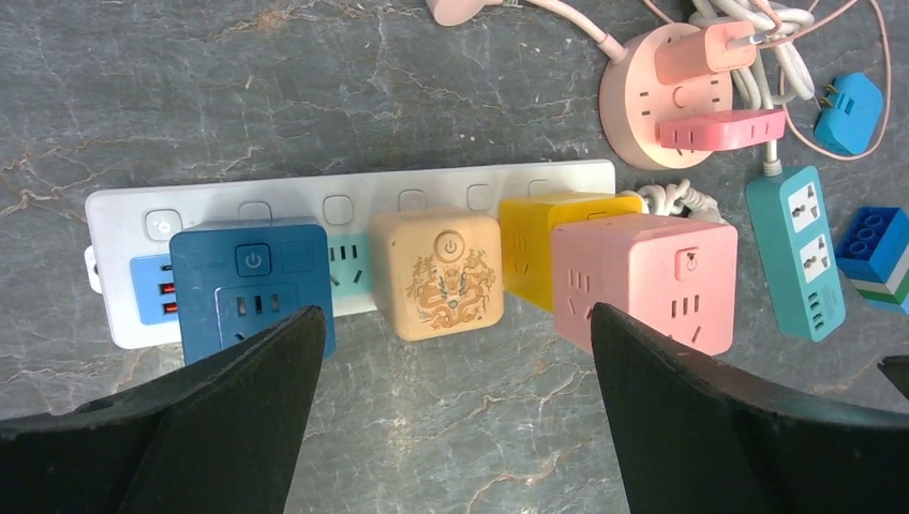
Which direction, right or left as seen in the image, should the yellow cube at pixel (532, 214) be nudged to get it closer to the white power strip at pixel (137, 216)?
=> Left
Holding the white power strip at pixel (137, 216) still, which way must the gripper be shifted, right or left as the camera sees it, to end up at the white power strip at pixel (137, 216)?
=> Left
